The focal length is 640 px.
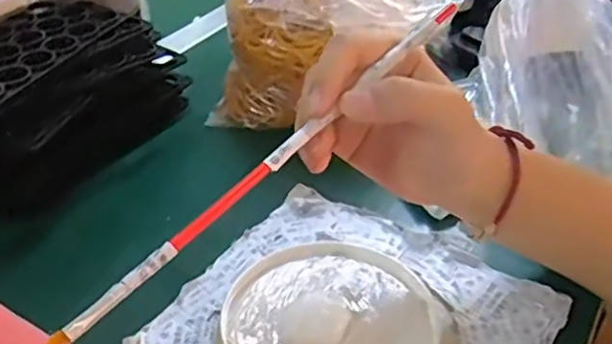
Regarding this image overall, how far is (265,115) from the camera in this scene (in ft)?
1.794

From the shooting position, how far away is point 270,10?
49.3cm

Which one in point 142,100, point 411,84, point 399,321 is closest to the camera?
point 411,84

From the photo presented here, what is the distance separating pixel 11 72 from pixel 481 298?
352 millimetres

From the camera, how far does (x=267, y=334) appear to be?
357 mm

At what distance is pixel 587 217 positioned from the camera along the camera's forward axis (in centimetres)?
36.3

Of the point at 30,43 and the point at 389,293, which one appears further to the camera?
the point at 30,43

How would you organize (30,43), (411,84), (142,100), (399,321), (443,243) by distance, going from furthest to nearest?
(142,100), (30,43), (443,243), (399,321), (411,84)

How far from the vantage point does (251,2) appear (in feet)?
1.658

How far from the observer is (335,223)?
0.448 meters

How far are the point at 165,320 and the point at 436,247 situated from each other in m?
0.180

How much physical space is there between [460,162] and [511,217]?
5.2 cm

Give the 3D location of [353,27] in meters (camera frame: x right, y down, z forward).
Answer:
(0.034, -0.109, 0.486)

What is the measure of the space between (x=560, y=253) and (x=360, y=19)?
0.718 ft

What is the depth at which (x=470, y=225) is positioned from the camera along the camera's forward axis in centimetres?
36.6

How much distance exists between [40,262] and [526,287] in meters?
0.328

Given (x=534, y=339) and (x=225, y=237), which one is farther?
(x=225, y=237)

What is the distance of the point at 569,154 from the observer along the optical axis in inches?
18.53

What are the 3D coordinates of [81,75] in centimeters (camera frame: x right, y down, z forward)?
(-17.0, -7.3, 47.4)

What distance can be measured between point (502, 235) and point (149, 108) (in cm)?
31.7

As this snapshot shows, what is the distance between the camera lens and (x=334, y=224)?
0.448 metres

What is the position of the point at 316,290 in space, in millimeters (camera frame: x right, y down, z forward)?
(5, 70, 382)

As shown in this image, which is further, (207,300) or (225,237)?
(225,237)
